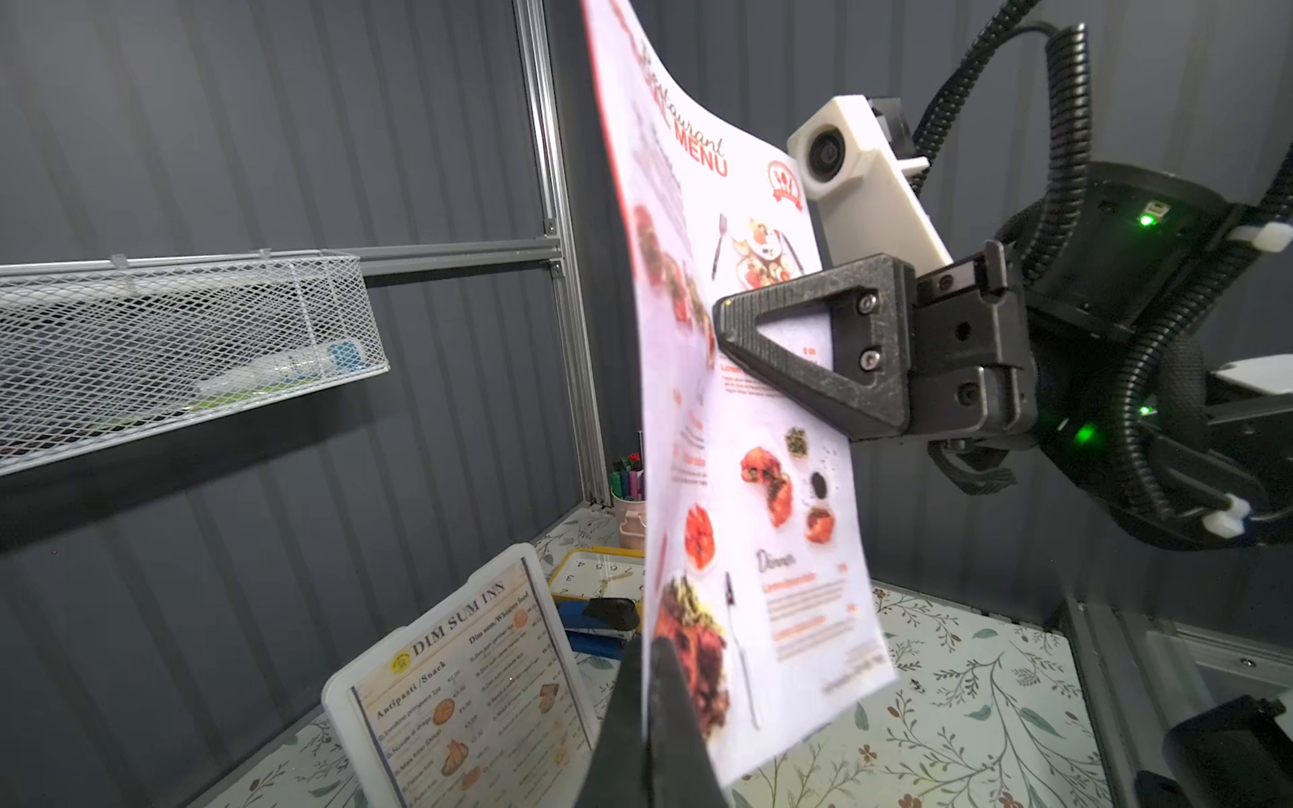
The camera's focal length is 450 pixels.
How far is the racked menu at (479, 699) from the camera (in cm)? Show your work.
Actual size: about 15.7 cm
Edge pixels: (367, 740), (567, 667)
Size in the image = sqrt((567 - 367)^2 + (740 - 667)^2) = 213 px
Depth = focal length * actual size / size in the image = 450 * 15.7 / 213 = 33.2 cm
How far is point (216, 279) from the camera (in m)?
0.348
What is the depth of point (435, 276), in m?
0.620
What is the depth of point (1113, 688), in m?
0.445
